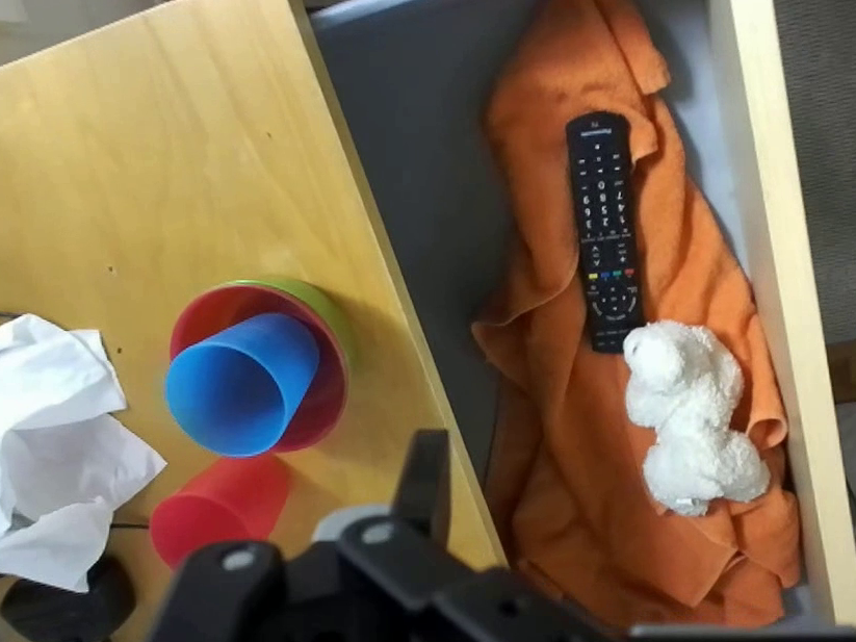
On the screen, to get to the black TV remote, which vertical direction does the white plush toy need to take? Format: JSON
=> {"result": "up"}
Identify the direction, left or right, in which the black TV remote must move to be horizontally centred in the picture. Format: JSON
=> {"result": "left"}
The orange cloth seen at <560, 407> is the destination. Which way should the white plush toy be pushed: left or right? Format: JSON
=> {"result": "left"}
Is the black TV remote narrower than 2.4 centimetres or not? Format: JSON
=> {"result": false}
